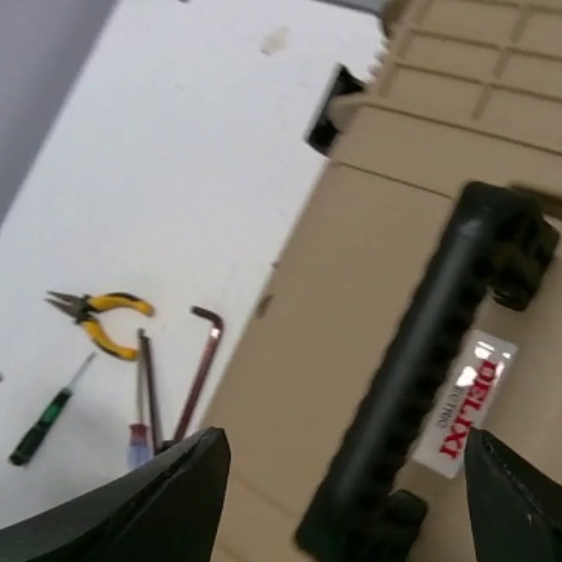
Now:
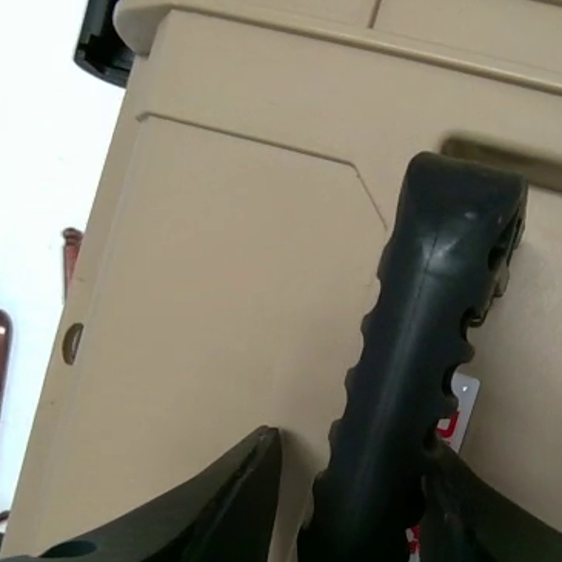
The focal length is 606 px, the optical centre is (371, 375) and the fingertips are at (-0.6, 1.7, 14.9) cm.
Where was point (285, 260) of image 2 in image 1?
[404, 256]
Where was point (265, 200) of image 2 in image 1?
[399, 220]
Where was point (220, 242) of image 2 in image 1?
[368, 243]
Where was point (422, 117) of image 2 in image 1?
[498, 172]
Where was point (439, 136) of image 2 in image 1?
[507, 183]
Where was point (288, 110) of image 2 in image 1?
[421, 169]
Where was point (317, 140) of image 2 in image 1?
[434, 183]
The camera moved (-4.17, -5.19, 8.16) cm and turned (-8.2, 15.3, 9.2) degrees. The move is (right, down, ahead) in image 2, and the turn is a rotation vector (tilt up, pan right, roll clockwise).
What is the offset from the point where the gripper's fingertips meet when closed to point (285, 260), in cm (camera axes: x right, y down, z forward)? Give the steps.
Same point in image 1: (404, 256)
Lens distortion: small
With the camera's turn undone = (404, 256) rotated by (8.2, -15.3, -9.2) degrees = (210, 168)
Parallax in y = 168 - 260 = -92 px
Pixels from centre = 168 - 375 = -207 px
Depth = (focal length × move down - pixels from centre × move ahead) / parallax = (606 × (-5.19) - (-207) × 8.16) / (-92) = (-3145.14 - (-1689.12)) / (-92) = -1456.02 / (-92) = 15.8 cm
Right of the camera = (x - centre x) × depth / focal length = (285 - 371) × 15.8 / 606 = -2.2 cm
Down from the camera = (y - centre y) × depth / focal length = (260 - 375) × 15.8 / 606 = -3.0 cm
Offset = (right, down, depth) - fingertips = (-2.2, -3.0, 15.8) - (-0.6, 1.7, 14.9) = (-1.6, -4.7, 0.9) cm
Is that point where the fingertips would close? no
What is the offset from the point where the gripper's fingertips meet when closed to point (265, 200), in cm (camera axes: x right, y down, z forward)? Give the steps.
Same point in image 1: (399, 220)
Lens distortion: small
With the camera's turn undone = (399, 220) rotated by (8.2, -15.3, -9.2) degrees = (198, 128)
Parallax in y = 128 - 200 = -72 px
Pixels from centre = 128 - 375 = -247 px
Depth = (focal length × move down - pixels from centre × move ahead) / parallax = (606 × (-5.19) - (-247) × 8.16) / (-72) = (-3145.14 - (-2015.52)) / (-72) = -1129.62 / (-72) = 15.7 cm
Right of the camera = (x - centre x) × depth / focal length = (265 - 371) × 15.7 / 606 = -2.7 cm
Down from the camera = (y - centre y) × depth / focal length = (200 - 375) × 15.7 / 606 = -4.5 cm
Offset = (right, down, depth) - fingertips = (-2.7, -4.5, 15.7) - (-0.6, 1.7, 14.9) = (-2.1, -6.2, 0.8) cm
Is that point where the fingertips would close? no
